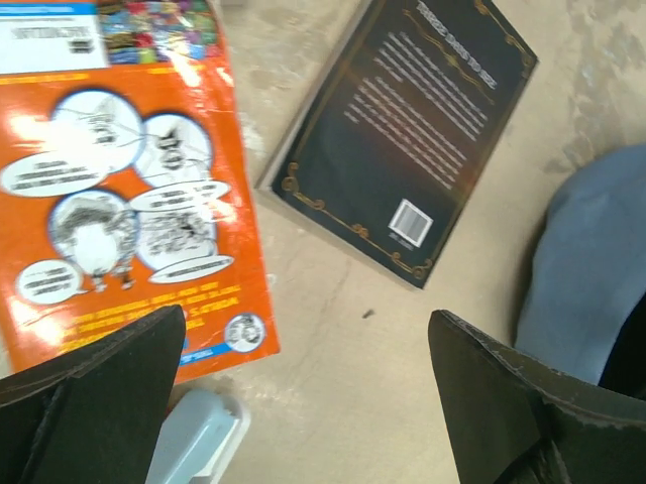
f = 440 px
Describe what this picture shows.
Two gripper fingers reach in over a worn, pale surface holding an orange book or magazine, a dark book lying back cover up, a light blue and white object, and something blue that looks like fabric.
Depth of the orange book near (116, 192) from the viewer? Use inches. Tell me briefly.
It's roughly 8.3 inches from the lens.
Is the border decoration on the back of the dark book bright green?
No, the border decoration on the dark book is gold or tan.
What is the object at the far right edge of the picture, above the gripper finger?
Something blue that looks like fabric
